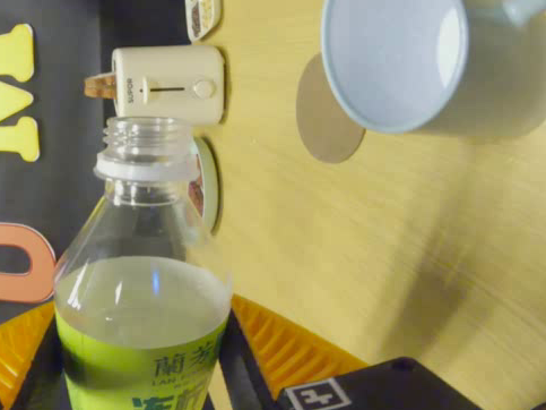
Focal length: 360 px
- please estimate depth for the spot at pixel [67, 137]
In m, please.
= 0.695
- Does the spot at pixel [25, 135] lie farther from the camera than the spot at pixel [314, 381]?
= yes
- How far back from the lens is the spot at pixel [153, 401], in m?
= 0.110
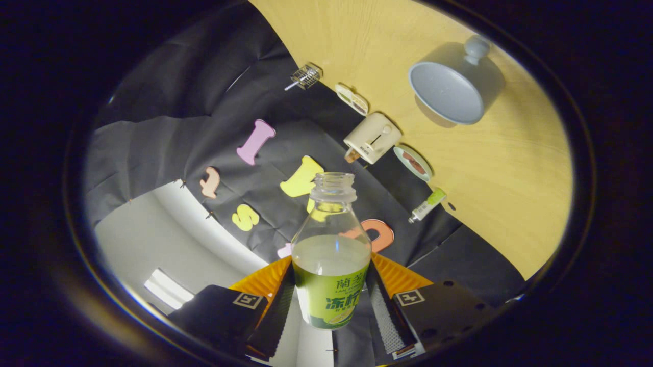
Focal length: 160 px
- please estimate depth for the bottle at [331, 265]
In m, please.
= 0.097
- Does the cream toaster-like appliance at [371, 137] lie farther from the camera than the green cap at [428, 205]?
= no
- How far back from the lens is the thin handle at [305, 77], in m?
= 0.452
